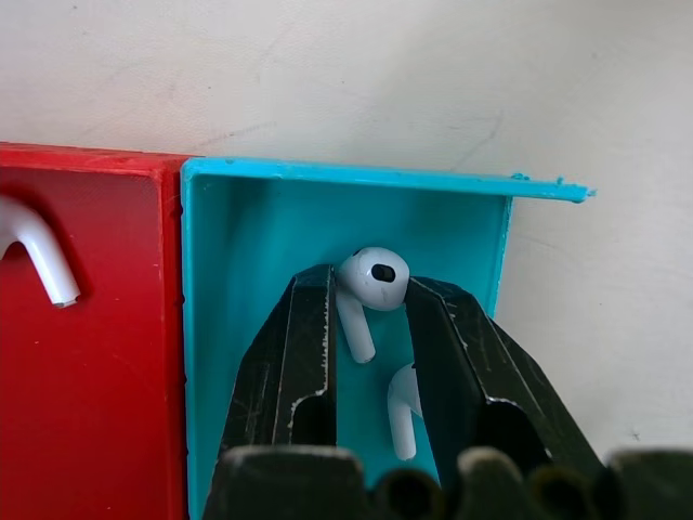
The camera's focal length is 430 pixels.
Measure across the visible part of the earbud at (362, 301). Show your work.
True size ~ 2.4 cm
Opposite edges: (345, 333), (390, 250)
Size in the image = sqrt((390 - 345)**2 + (333 - 250)**2) = 94 px
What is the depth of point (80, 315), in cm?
9.9
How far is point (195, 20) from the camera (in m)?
0.092
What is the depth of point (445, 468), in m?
0.071
